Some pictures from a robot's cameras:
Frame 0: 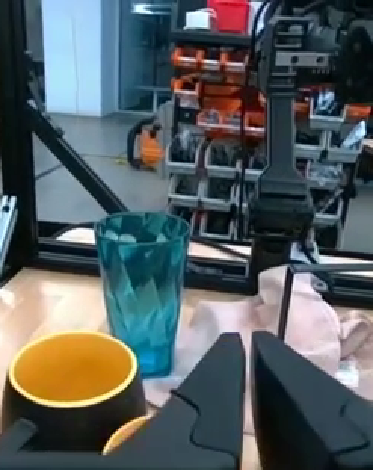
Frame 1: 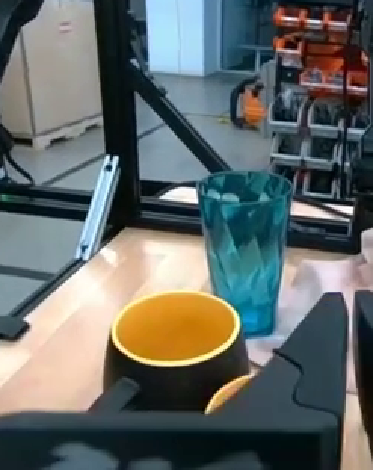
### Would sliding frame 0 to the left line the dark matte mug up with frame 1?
no

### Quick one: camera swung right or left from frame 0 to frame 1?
left

